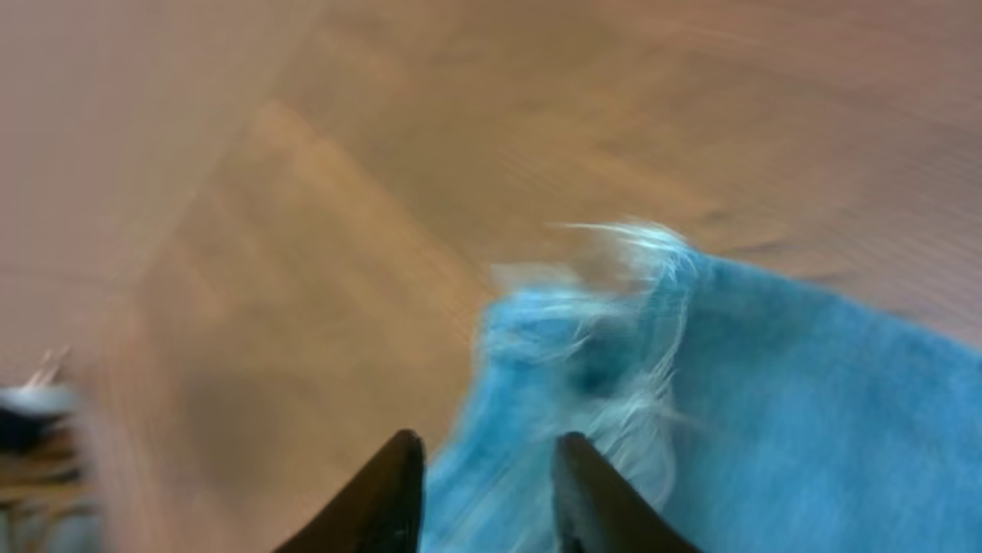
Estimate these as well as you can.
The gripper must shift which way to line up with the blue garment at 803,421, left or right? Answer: right
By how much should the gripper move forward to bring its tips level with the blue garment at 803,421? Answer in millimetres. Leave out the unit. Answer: 108
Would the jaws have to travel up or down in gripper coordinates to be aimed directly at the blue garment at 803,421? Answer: down
